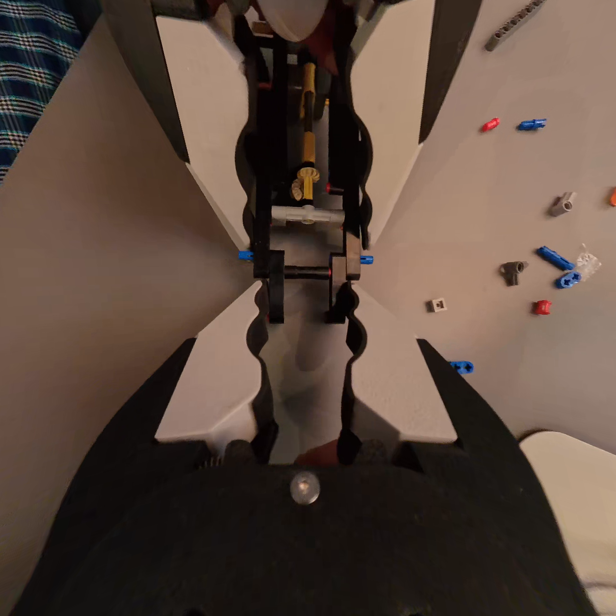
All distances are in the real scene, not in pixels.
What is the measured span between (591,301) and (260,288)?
8.67 inches

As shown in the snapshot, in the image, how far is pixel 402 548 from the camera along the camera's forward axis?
4.2 centimetres

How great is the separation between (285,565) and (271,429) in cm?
11.9

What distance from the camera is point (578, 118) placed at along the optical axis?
0.187 meters

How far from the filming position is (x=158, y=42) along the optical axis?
0.250 feet

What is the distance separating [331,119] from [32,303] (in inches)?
7.95

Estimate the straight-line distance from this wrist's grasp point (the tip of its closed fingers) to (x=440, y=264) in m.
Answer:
0.090

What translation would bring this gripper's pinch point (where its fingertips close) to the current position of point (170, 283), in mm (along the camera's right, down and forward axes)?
(-85, 0, 6)

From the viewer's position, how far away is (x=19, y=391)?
14.7 centimetres

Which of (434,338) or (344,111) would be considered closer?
(344,111)

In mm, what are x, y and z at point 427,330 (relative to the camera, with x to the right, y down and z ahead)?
(77, 15, 166)

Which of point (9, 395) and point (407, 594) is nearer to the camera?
point (407, 594)

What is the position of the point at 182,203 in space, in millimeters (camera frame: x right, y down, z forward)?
(-80, -66, 163)

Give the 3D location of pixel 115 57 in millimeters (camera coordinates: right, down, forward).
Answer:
(-126, -164, 169)

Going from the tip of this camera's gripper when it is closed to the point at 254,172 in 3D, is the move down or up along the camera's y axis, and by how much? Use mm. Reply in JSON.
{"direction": "up", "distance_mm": 59}

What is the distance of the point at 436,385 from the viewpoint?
0.075 metres

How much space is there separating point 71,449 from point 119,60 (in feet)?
0.794

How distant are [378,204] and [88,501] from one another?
0.136 meters

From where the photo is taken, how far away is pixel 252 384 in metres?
0.074

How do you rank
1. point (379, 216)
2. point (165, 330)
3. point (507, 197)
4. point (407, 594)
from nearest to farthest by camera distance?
point (407, 594) < point (379, 216) < point (165, 330) < point (507, 197)

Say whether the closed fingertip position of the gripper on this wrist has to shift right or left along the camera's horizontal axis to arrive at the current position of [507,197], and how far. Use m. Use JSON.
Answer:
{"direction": "right", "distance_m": 0.136}

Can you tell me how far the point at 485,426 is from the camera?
65 millimetres

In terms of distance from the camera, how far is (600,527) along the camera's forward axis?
0.156 metres

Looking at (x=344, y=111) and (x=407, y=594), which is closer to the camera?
(x=407, y=594)

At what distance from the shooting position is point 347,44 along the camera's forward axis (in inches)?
3.63

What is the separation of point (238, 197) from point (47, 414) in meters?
0.163

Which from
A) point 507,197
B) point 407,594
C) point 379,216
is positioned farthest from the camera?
point 507,197
